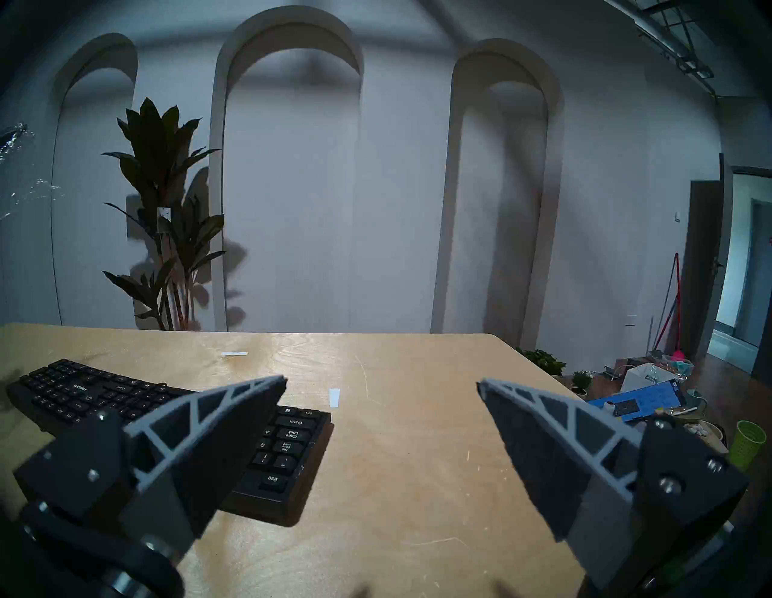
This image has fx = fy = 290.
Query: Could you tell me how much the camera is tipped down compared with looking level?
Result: Approximately 15 degrees.
